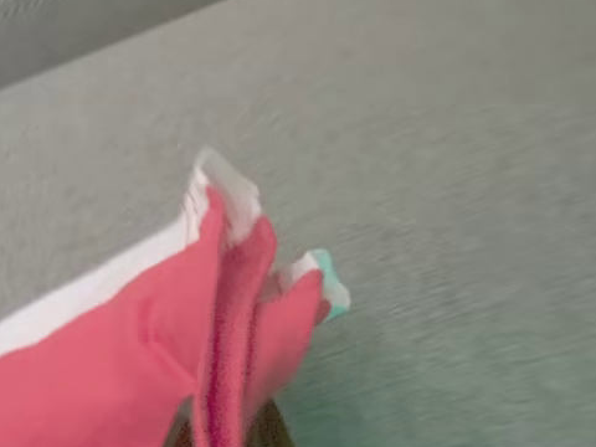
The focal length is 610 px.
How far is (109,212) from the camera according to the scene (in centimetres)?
19.9

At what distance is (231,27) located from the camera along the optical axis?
0.256 m

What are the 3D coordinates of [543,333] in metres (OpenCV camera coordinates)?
(0.061, 0.028, 0.158)

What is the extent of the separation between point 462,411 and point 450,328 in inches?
0.89

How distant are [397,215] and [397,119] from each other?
38 mm

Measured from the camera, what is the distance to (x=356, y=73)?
225 millimetres

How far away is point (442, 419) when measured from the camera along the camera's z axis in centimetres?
14.7

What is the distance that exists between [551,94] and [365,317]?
0.095 meters

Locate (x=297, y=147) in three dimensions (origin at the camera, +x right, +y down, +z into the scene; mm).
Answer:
(-1, -23, 206)

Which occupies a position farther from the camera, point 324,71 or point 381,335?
point 324,71

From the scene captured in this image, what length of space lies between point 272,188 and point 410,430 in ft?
0.284

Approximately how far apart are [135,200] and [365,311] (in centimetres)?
8.5

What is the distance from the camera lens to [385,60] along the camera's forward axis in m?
0.227

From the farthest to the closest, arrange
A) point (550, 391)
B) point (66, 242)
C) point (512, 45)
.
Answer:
point (512, 45) > point (66, 242) > point (550, 391)

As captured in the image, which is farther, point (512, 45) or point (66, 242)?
point (512, 45)

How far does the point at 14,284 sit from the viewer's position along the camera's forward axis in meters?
0.185

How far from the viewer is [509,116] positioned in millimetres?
204

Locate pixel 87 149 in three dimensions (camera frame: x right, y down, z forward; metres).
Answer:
(-0.075, -0.026, 0.222)

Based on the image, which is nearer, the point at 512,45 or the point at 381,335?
the point at 381,335

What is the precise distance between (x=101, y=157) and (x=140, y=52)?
5.8 cm

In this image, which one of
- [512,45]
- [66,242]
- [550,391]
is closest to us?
[550,391]

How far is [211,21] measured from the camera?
0.261 m

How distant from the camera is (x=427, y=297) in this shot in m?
0.167
